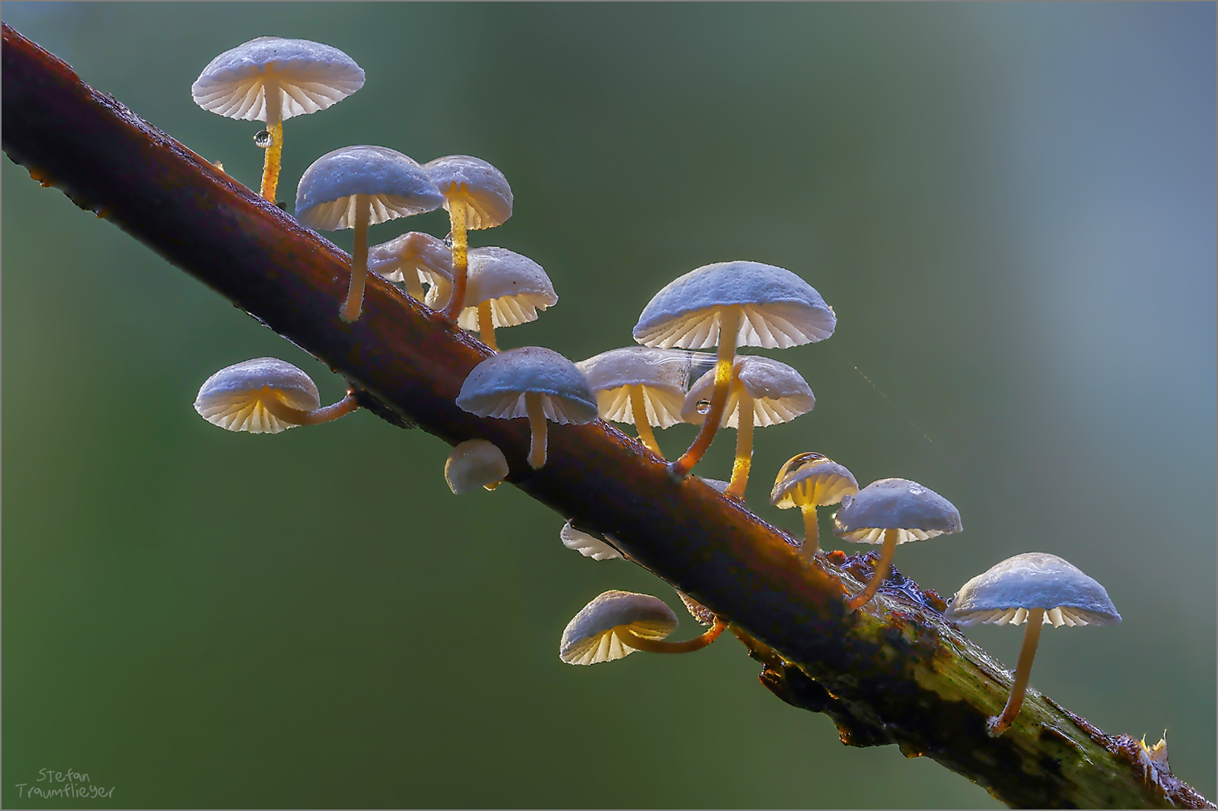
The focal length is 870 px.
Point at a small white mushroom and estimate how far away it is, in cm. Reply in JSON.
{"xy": [732, 324], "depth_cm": 5.5}
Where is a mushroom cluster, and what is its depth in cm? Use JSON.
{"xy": [594, 380], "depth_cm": 5.8}
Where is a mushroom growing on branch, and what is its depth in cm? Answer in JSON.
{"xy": [1031, 605], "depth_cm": 5.2}
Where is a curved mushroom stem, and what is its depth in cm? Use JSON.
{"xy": [715, 395], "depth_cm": 5.5}
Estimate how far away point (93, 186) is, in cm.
5.1
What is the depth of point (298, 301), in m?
0.05
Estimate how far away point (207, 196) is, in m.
0.05
